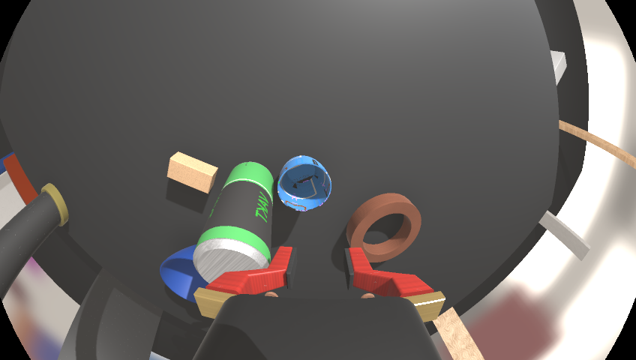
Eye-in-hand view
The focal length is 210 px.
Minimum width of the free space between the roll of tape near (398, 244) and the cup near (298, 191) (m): 0.071 meters
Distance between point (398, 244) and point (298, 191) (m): 0.180 meters
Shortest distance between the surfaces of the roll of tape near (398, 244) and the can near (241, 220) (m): 0.113 meters
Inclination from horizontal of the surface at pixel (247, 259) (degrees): 2 deg
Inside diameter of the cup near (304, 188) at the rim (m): 0.049 meters
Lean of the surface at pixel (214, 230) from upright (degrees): 0 deg
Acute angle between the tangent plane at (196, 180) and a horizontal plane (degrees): 0 deg
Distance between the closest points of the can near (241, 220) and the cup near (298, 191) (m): 0.007 meters
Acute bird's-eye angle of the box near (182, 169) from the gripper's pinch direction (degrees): 27 deg
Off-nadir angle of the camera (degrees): 27 deg
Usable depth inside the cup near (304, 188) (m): 0.044 meters
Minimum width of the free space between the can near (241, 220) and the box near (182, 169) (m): 0.016 meters
